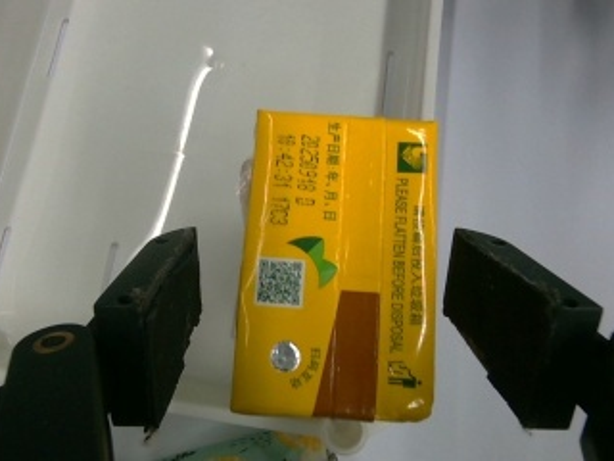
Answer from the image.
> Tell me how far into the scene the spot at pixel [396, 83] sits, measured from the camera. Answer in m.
0.206 meters.
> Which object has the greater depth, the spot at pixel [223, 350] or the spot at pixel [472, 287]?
The spot at pixel [223, 350].
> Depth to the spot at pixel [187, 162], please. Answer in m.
0.203 meters.
